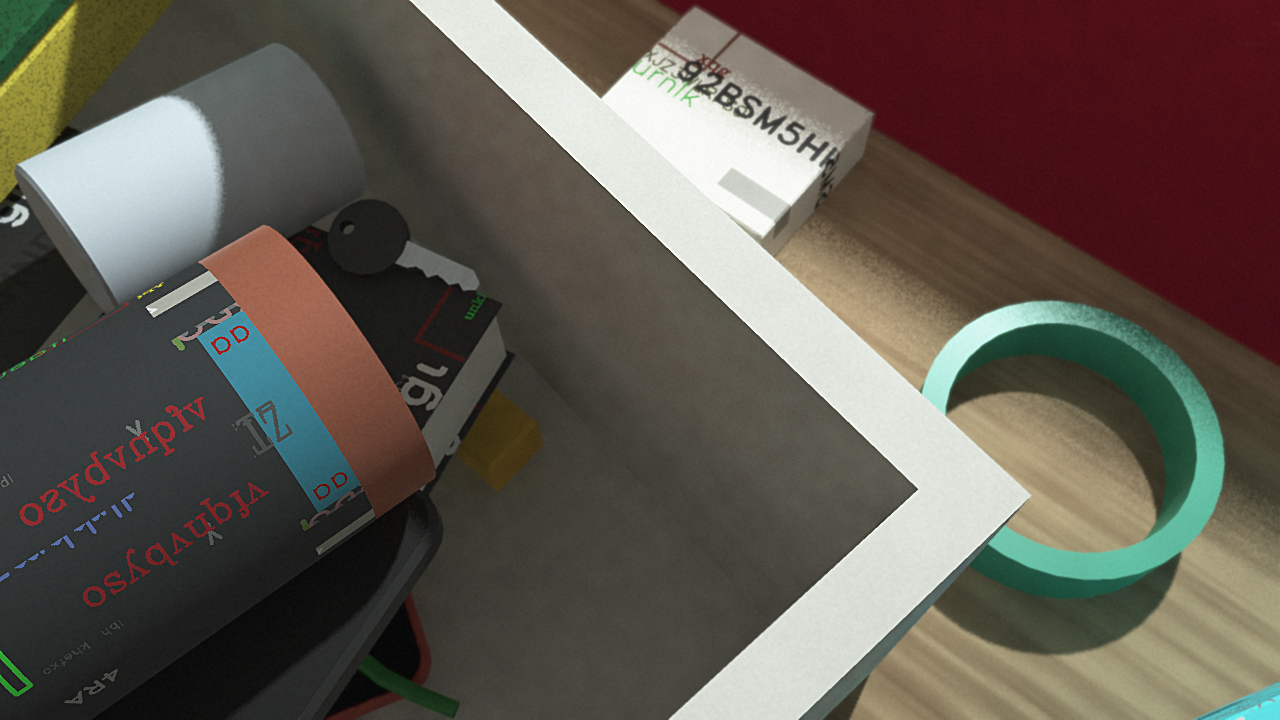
If I'm looking through this camera, how far away is the cylinder at pixel <195, 174>? A rough figure will do. -> ~27 cm
If I'm looking through this camera, how far away is the surface at <1155, 585>? A rough figure will do. -> ~35 cm
If I'm looking through this camera, how far away is the box at pixel <742, 125>? A rough figure will do. -> ~39 cm
If I'm looking through this camera, how far away is the key at pixel <388, 247>? A rough figure will do. -> ~30 cm
